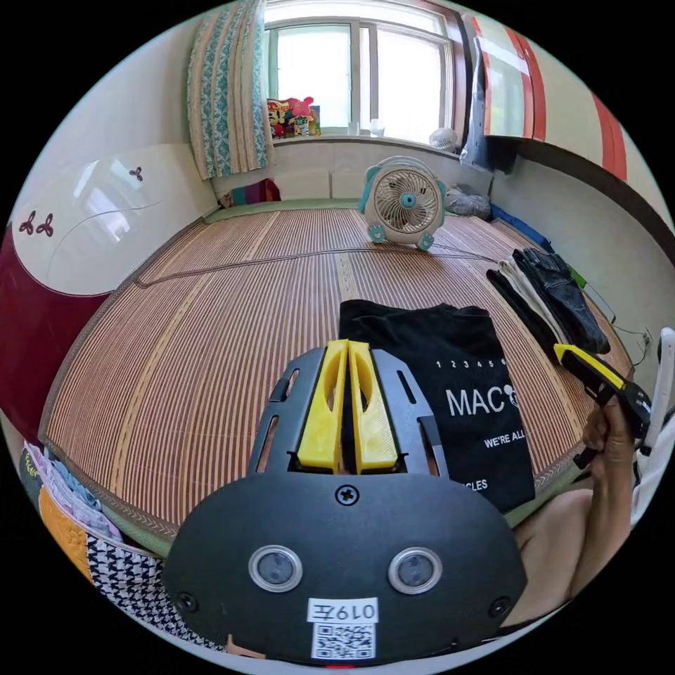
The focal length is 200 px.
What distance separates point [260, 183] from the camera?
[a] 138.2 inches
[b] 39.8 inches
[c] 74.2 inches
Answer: [b]
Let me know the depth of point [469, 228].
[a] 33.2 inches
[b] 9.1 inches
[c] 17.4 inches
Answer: [a]
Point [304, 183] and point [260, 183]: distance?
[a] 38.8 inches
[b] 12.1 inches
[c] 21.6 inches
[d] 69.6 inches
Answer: [b]
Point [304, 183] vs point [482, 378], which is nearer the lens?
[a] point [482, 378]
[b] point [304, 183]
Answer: [a]
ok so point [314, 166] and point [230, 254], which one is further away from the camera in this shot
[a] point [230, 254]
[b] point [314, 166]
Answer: [b]
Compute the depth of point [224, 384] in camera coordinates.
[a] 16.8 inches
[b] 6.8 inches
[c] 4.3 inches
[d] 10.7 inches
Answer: [d]
